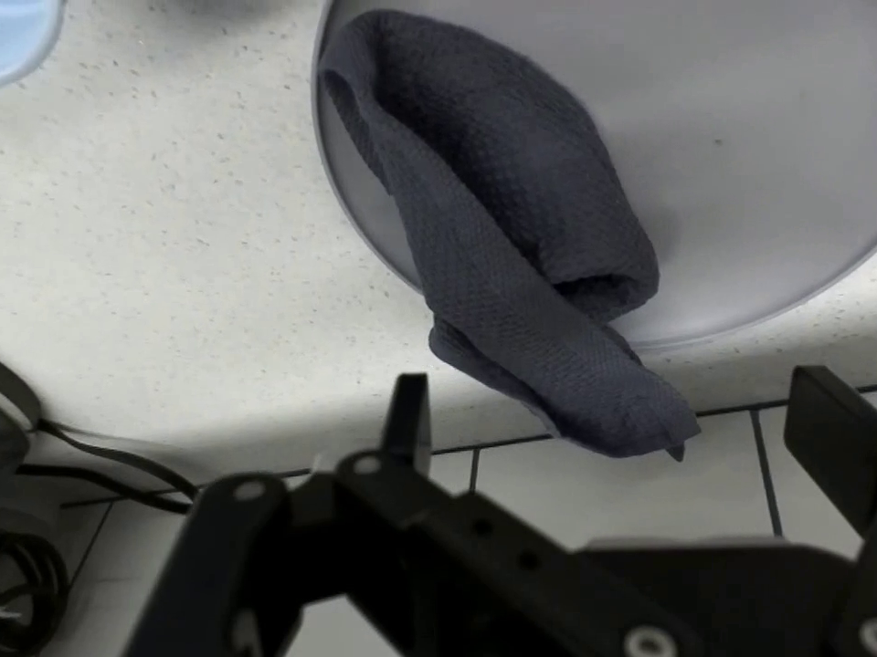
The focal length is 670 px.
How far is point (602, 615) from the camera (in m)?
0.07
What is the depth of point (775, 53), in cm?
25.9
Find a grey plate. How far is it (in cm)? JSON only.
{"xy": [780, 106], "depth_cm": 27.5}
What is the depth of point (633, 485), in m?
0.44
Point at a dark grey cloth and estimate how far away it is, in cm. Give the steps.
Position in the image: (475, 138)
Endpoints: (419, 273), (621, 189)
Size in pixels = √((621 − 419)² + (273 − 189)²) = 219 px
Real size ≈ 9.1 cm
Depth = focal length × real size / size in pixels = 670 × 9.1 / 219 = 27.8 cm
